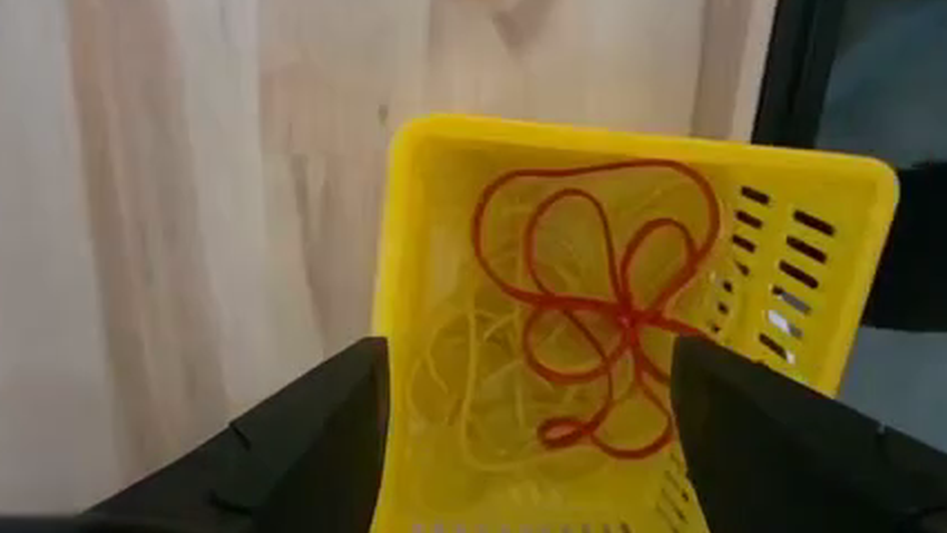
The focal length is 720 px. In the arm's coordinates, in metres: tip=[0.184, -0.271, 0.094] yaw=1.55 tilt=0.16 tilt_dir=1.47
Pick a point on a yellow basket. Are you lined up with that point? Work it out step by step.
Yellow basket: at (803, 264)
Going straight down, the gripper lands at: (450, 177)
Gap right in the image ≈ 0.086 m
Gap up in the image ≈ -0.016 m
Image right, in the arm's axes = (cos(yaw), sin(yaw)) = (cos(1.55), sin(1.55)) = (0.021, 1.000)
Image up, in the arm's axes = (-sin(yaw), cos(yaw)) = (-1.000, 0.021)
Move = gap right × image right + gap up × image up = 0.086 × (0.021, 1.000) + (-0.016) × (-1.000, 0.021) = (0.018, 0.086) m
Goal = tip + move = (0.184, -0.271) + (0.018, 0.086) = (0.202, -0.185) m
Distance to move = √(0.018² + 0.086²) = 0.088 m
Lined up (within 0.02 m)? 0.088 ≥ 0.02, so no
